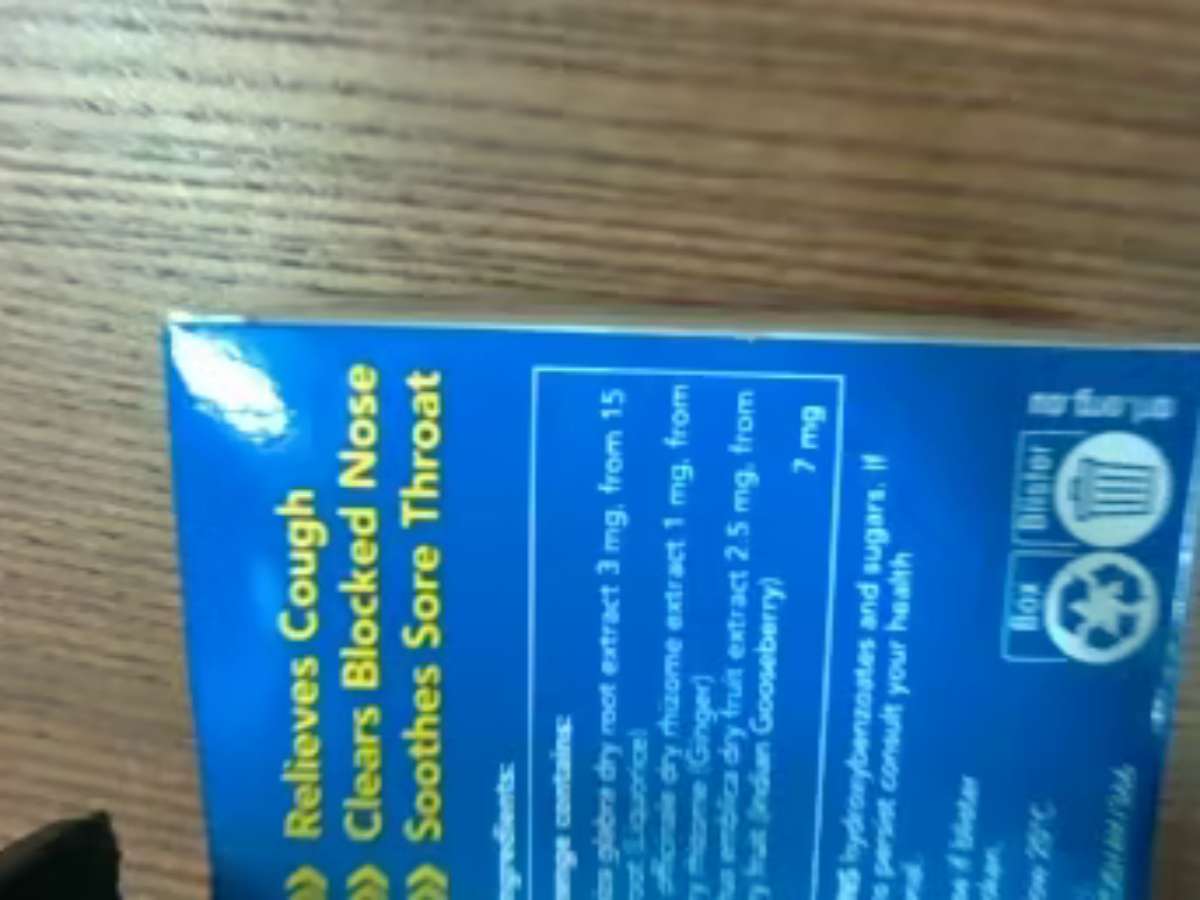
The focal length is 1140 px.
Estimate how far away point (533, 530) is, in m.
0.09
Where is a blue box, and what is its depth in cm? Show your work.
Location: (687, 611)
Endpoints: (197, 710), (1166, 710)
Apparent span = 1166 - 197 = 969 px
Real span: about 7.8 cm
Distance = focal length * real span / apparent span = 1140 * 7.8 / 969 = 9.2 cm
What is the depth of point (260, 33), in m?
0.11
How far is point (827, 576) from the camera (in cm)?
8.8
